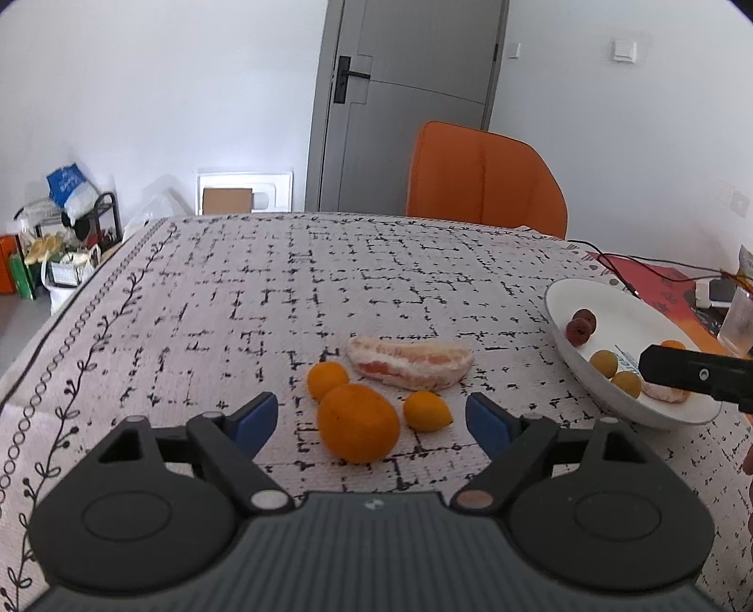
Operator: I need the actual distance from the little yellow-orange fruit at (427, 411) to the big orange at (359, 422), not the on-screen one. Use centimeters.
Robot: Around 4 centimeters, point to point.
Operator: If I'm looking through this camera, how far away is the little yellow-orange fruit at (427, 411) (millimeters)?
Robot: Depth: 184 millimeters.
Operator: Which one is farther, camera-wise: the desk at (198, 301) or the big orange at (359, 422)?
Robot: The desk is the more distant one.
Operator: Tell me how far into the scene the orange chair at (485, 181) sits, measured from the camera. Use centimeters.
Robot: About 78 centimeters from the camera.
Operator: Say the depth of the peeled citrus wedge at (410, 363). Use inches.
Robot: About 8 inches from the camera.
